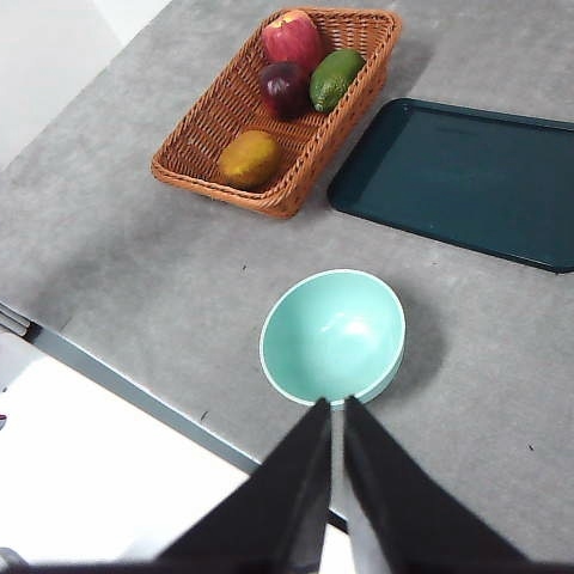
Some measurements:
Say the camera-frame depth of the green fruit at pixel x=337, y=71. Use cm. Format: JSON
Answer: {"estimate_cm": 58.7}
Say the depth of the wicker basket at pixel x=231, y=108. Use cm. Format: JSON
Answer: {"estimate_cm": 65.2}
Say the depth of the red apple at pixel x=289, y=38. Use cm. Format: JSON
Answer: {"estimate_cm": 62.3}
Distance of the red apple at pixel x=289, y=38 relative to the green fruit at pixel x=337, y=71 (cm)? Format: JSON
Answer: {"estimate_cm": 8.3}
